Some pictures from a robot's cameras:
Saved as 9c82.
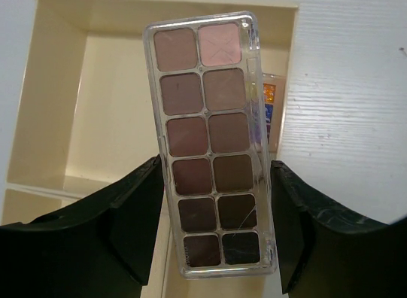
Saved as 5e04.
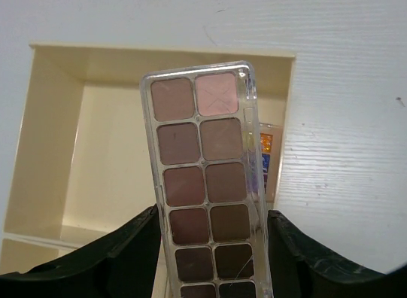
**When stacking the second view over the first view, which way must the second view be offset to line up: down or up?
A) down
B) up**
B

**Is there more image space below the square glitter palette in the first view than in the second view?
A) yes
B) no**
A

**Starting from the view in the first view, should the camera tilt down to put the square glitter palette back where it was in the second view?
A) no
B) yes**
A

